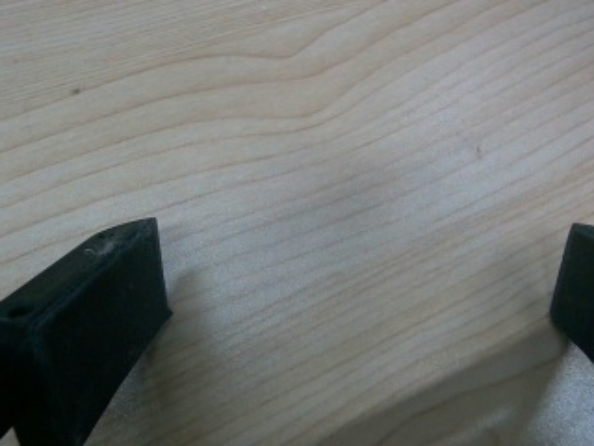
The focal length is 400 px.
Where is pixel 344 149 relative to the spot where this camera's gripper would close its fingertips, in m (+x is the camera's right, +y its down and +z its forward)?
(-0.003, -0.029, 0.002)

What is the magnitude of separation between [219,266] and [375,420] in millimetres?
51

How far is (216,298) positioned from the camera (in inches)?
3.89

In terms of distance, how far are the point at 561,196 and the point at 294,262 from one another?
0.075 metres

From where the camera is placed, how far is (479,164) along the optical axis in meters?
0.111

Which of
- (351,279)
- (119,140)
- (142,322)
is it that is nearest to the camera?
(142,322)

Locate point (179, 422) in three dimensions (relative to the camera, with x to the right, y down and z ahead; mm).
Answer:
(-25, 43, 88)

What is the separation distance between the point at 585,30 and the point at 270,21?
0.108 metres

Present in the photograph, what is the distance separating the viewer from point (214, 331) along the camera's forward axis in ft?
0.313

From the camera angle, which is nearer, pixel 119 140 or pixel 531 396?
pixel 531 396

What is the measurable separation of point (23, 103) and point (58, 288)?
0.093 metres

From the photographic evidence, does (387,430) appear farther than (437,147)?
No

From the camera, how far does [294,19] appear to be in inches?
5.45

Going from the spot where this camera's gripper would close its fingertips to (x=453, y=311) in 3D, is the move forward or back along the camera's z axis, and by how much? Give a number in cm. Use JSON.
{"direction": "back", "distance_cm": 1.9}

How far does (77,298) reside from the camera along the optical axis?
63mm

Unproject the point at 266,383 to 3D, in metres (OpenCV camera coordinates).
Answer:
(-0.007, 0.036, 0.090)

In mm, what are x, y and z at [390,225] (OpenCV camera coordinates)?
(25, 1, 104)

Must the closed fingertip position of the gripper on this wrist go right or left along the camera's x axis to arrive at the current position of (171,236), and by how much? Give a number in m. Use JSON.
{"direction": "left", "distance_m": 0.049}

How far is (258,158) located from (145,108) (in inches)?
1.57

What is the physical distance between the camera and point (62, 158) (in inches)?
4.66

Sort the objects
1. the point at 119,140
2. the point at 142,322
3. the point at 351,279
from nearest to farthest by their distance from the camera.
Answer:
1. the point at 142,322
2. the point at 351,279
3. the point at 119,140

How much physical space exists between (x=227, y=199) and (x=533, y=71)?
10.5 centimetres

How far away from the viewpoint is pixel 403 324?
3.68 inches

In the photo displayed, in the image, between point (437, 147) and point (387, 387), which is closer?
point (387, 387)

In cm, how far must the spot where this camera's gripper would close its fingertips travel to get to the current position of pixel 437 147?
3.8

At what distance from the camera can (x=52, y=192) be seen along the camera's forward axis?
114mm

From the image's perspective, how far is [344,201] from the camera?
0.108 m
